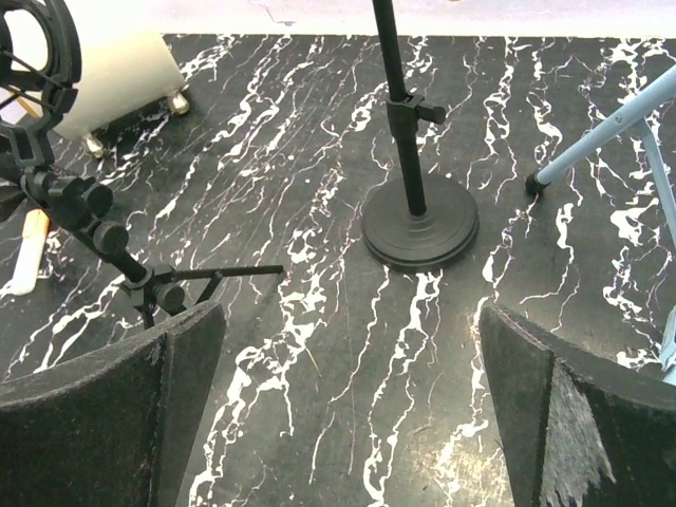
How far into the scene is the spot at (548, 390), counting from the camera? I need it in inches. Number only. 3.6
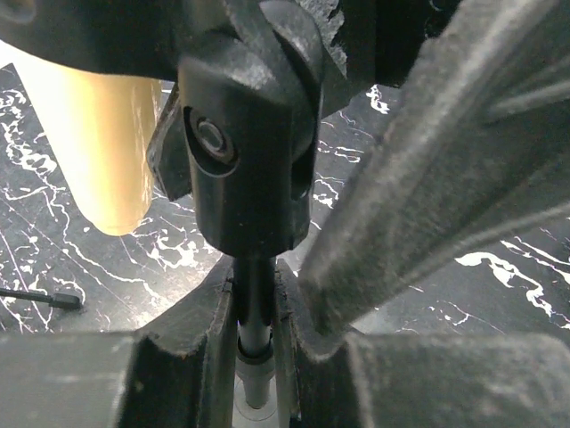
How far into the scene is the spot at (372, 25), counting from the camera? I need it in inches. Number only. 4.3
